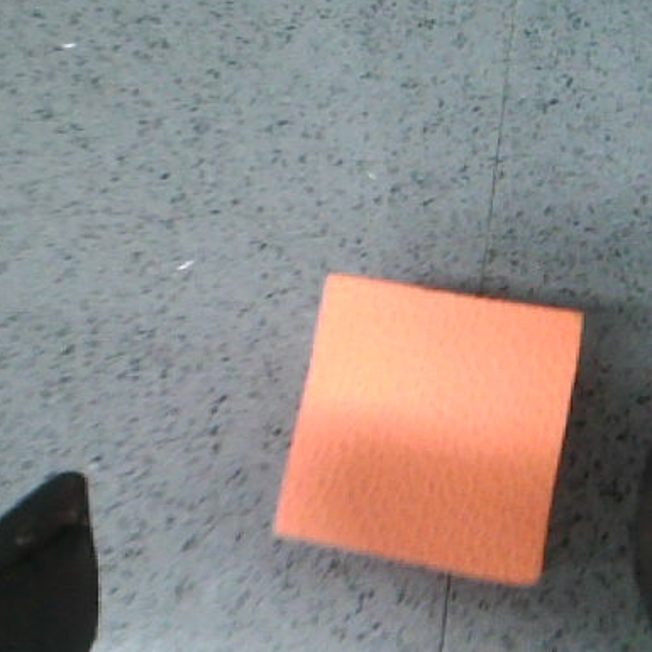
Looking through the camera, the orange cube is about 19 cm away.
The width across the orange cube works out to 6 cm.
